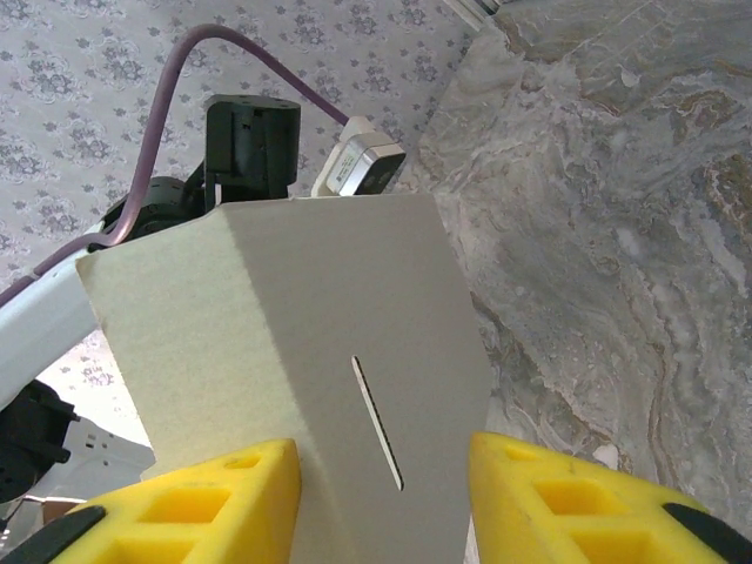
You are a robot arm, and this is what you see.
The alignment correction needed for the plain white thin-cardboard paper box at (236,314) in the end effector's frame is 2.9 centimetres to the left and 2.6 centimetres up.
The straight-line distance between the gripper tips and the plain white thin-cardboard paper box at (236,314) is 4.1 centimetres.
